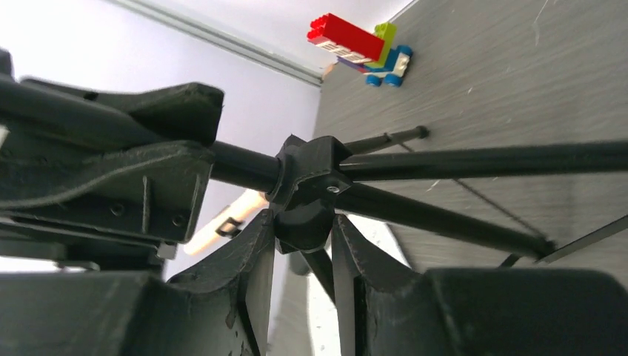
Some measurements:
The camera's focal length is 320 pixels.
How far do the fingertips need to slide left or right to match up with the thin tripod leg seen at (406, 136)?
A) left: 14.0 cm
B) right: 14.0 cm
B
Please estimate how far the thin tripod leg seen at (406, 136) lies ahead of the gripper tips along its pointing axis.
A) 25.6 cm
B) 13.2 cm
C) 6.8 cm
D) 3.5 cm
A
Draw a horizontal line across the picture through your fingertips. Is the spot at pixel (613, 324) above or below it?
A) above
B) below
B
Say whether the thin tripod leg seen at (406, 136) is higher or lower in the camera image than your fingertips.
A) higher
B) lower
A
